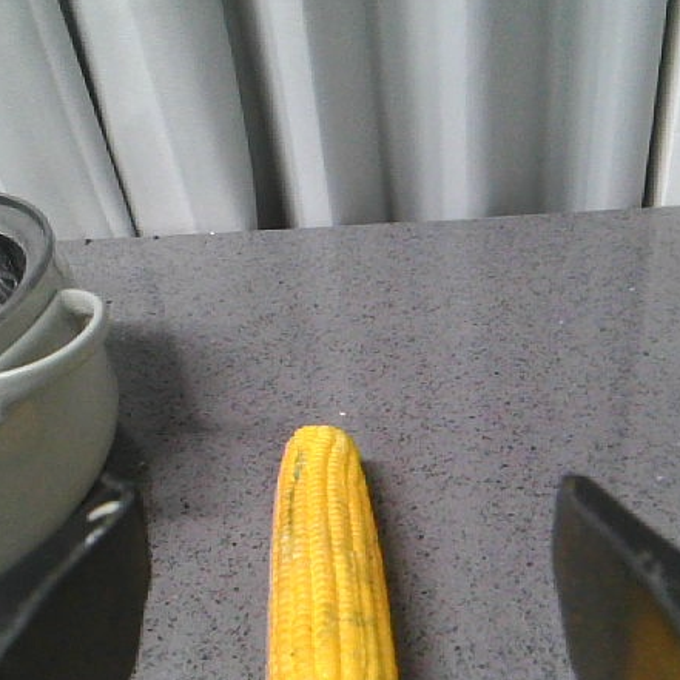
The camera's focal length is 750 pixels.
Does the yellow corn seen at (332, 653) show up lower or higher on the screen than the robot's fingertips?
The yellow corn seen at (332, 653) is lower in the image.
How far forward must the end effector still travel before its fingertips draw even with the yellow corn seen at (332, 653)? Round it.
Approximately 0.11 m.
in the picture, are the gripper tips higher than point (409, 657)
Yes.
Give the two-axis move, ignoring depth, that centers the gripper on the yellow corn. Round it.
Move 0.00 m to the left and 0.13 m down to align with the yellow corn.
